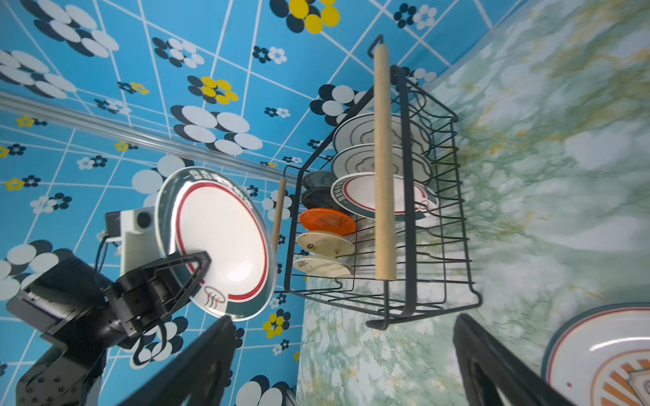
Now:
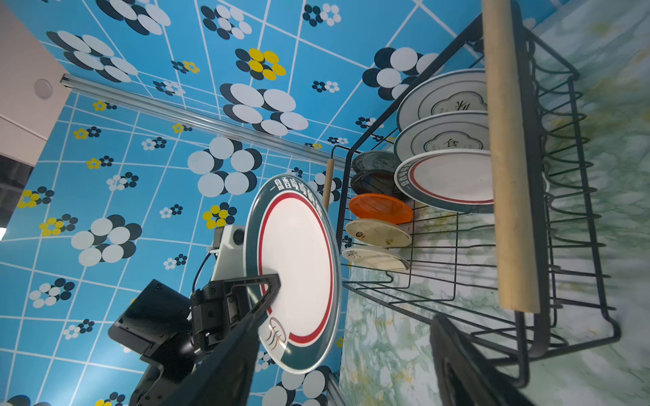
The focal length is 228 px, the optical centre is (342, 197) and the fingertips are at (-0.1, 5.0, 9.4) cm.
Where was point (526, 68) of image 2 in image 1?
[406, 113]
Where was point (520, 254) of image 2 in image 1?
[384, 243]
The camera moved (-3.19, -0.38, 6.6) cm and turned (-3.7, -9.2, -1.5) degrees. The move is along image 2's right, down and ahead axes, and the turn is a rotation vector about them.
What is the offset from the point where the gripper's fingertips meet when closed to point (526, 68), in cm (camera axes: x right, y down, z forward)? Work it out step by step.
Match in image 1: (406, 113)
Lens distortion: small
Without the rotation = (406, 113) rotated by (3.7, 9.2, 1.5) degrees = (453, 92)
Shift in x = 453 - 526 = -73 px
Pixels from centre = 453 - 342 = 111 px
Depth = (focal length * move right - pixels from centre * move ahead) / shift = (228 * (-3.19) - 111 * 6.6) / (-73) = (-727.32 - 732.6) / (-73) = -1459.92 / (-73) = 20.0 cm
Right of the camera: about 16.1 cm
Down from the camera: about -10.7 cm
Offset = (right, down, depth) - fingertips = (16.1, -10.7, 20.0) - (-0.1, 5.0, 9.4) = (16.2, -15.7, 10.6) cm
Between the fingers? no
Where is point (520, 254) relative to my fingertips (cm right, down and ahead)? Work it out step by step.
Match in image 1: (384, 243)
Lens distortion: small
Without the rotation = (384, 243) rotated by (3.7, 9.2, 1.5) degrees = (422, 231)
Shift in x = 422 - 520 = -98 px
Pixels from centre = 422 - 342 = 80 px
Depth = (focal length * move right - pixels from centre * move ahead) / shift = (228 * (-3.19) - 80 * 6.6) / (-98) = (-727.32 - 528) / (-98) = -1255.32 / (-98) = 12.8 cm
Right of the camera: about 9.9 cm
Down from the camera: about 3.0 cm
Offset = (right, down, depth) - fingertips = (9.9, 3.0, 12.8) - (-0.1, 5.0, 9.4) = (10.0, -2.0, 3.4) cm
Between the fingers? no
